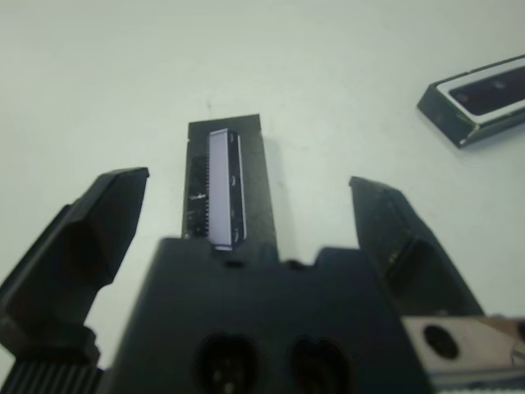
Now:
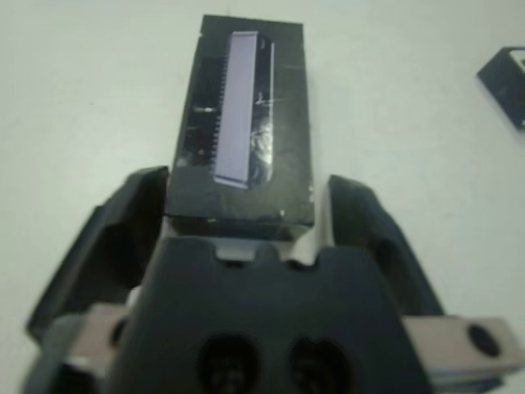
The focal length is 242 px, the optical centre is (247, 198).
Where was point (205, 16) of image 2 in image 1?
[190, 124]
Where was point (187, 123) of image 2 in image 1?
[187, 209]
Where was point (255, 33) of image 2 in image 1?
[225, 130]
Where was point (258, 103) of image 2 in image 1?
[233, 184]
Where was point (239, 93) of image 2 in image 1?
[218, 180]
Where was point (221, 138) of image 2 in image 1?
[210, 216]
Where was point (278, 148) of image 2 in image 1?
[250, 216]
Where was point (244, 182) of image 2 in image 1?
[229, 246]
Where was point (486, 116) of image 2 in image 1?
[427, 144]
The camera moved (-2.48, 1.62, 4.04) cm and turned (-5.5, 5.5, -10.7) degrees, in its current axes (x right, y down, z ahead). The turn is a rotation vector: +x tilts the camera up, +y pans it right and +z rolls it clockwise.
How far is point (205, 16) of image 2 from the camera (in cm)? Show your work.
Match in image 1: (190, 124)
Lens distortion: small
Without the rotation = (190, 124) rotated by (5.5, -5.5, 10.7) degrees = (180, 83)
Shift in y = 83 - 16 = 67 px
Pixels from centre = 83 - 198 = -115 px
Depth = (focal length × move down - pixels from centre × move ahead) / shift = (242 × 1.62 - (-115) × 4.04) / 67 = (392.04 - (-464.6)) / 67 = 856.64 / 67 = 12.8 cm
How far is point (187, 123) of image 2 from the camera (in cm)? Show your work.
Match in image 1: (187, 209)
Lens distortion: small
Without the rotation = (187, 209) rotated by (5.5, -5.5, 10.7) degrees = (163, 172)
Shift in y = 172 - 123 = 49 px
Pixels from centre = 172 - 198 = -26 px
Depth = (focal length × move down - pixels from centre × move ahead) / shift = (242 × 1.62 - (-26) × 4.04) / 49 = (392.04 - (-105.04)) / 49 = 497.08 / 49 = 10.1 cm
